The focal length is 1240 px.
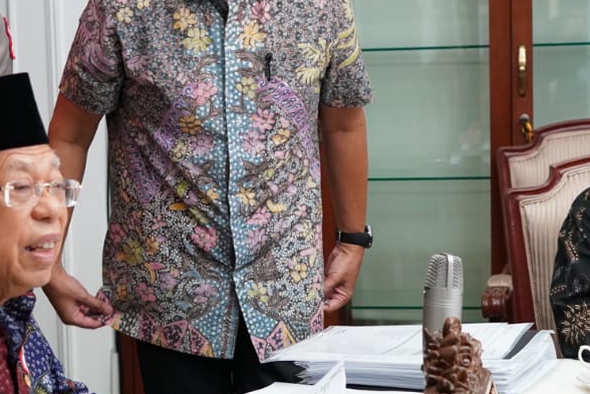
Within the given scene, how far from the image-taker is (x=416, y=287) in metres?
3.95

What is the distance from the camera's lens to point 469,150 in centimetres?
384

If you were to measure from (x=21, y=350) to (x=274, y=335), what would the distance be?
0.81m

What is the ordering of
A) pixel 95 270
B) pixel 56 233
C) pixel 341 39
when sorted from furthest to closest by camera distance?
pixel 95 270 > pixel 341 39 > pixel 56 233

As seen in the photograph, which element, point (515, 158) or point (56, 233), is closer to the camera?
point (56, 233)

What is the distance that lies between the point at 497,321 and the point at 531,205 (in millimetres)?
305

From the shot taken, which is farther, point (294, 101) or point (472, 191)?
point (472, 191)

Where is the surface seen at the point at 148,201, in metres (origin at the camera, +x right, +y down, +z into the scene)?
(-0.27, 0.01, 2.27)

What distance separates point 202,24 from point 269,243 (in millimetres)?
421

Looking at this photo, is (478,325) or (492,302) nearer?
(478,325)

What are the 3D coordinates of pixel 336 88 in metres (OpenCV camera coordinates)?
(0.08, -0.21, 2.44)

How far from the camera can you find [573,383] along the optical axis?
192cm

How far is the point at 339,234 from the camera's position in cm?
258

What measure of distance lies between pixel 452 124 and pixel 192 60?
1.73m

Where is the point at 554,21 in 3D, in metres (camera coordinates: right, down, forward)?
(0.78, -0.53, 3.76)

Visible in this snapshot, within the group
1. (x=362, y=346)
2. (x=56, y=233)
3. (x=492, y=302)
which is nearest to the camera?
(x=56, y=233)

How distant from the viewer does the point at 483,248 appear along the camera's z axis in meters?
3.88

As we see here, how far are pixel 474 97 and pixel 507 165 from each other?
42 cm

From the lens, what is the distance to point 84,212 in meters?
3.77

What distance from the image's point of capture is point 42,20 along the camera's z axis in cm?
373

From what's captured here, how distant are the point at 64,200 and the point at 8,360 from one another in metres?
0.21

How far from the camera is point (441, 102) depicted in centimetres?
385

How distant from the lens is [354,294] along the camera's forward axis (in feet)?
13.1
